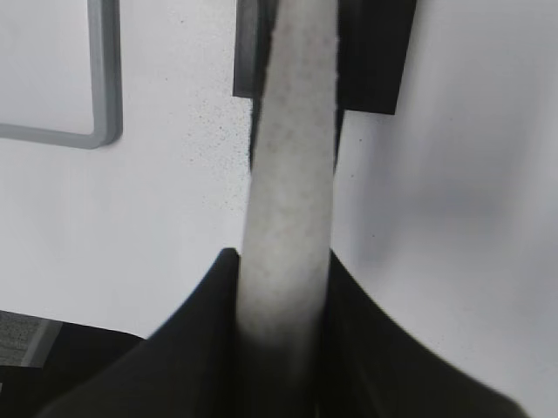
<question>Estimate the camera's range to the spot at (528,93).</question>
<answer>19.5 centimeters</answer>
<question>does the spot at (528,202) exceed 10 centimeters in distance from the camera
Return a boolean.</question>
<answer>True</answer>
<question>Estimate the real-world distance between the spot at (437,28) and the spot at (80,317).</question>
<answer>26.3 centimeters</answer>
